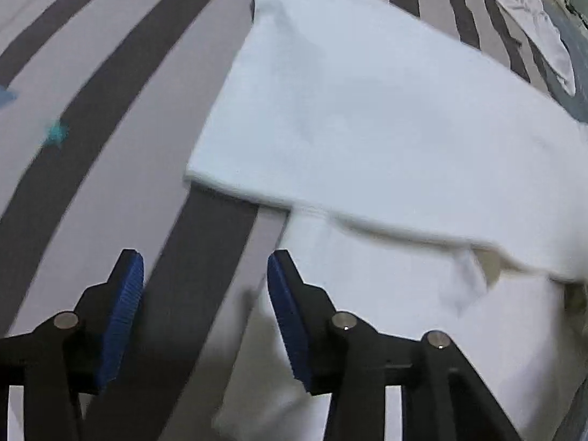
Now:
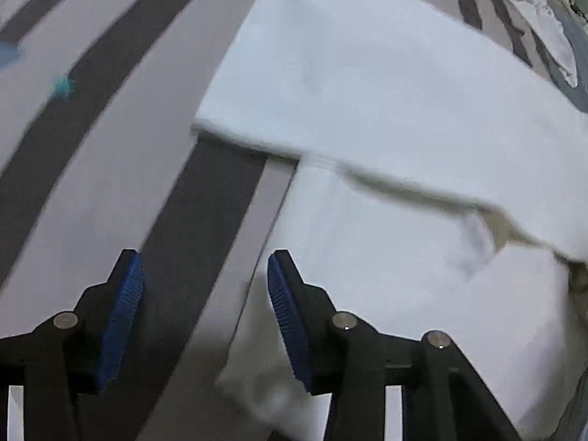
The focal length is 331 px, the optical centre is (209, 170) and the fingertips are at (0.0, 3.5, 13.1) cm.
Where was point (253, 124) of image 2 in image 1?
[246, 174]
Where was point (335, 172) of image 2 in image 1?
[327, 221]
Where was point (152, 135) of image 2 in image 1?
[145, 186]
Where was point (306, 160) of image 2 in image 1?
[297, 210]
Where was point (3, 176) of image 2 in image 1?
[0, 225]
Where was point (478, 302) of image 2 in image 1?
[472, 333]
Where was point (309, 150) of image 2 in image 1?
[300, 200]
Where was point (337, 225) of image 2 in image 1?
[329, 273]
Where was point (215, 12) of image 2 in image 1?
[207, 48]
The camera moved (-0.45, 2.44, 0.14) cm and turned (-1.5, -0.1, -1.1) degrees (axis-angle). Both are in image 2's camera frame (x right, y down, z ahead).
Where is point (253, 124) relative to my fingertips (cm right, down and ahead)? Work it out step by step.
Match in image 1: (246, 174)
Lens distortion: small
With the camera's turn undone = (246, 174) rotated by (1.5, 0.1, 1.1) degrees = (247, 166)
Shift in y = 166 − 124 = 42 px
Pixels from centre = 166 − 170 = -4 px
Depth = (focal length × move down − pixels from centre × move ahead) / shift = (331 × 2.44 − (-4) × 0.14) / 42 = (807.64 − (-0.56)) / 42 = 808.2 / 42 = 19.2 cm
Right of the camera = (x − centre x) × depth / focal length = (253 − 209) × 19.2 / 331 = 2.6 cm
Down from the camera = (y − centre y) × depth / focal length = (124 − 170) × 19.2 / 331 = -2.7 cm
From the fingertips = (right, down, depth) − fingertips = (2.6, -2.7, 19.2) − (0.0, 3.5, 13.1) = (2.6, -6.2, 6.1) cm
Is that point where the fingertips would close? no
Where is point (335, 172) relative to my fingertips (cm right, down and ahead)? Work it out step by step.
Match in image 1: (327, 221)
Lens distortion: too large to triangulate
Estimated depth ≈ 18.3 cm
Right of the camera ≈ 7.3 cm
Down from the camera ≈ 0.1 cm
From the fingertips = (right, down, depth) − fingertips = (7.3, 0.1, 18.3) − (0.0, 3.5, 13.1) = (7.3, -3.4, 5.2) cm
Is that point where the fingertips would close? no
